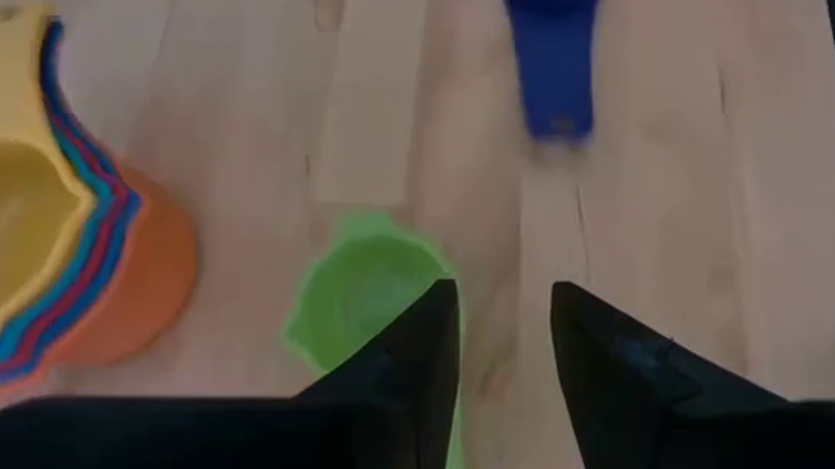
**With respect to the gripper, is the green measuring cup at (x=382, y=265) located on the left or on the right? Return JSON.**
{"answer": "left"}

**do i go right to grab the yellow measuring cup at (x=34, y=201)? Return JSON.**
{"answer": false}

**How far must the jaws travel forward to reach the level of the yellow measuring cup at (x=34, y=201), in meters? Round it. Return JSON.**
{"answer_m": 0.06}

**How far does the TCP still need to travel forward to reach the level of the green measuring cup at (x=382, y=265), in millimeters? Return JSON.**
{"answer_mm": 77}

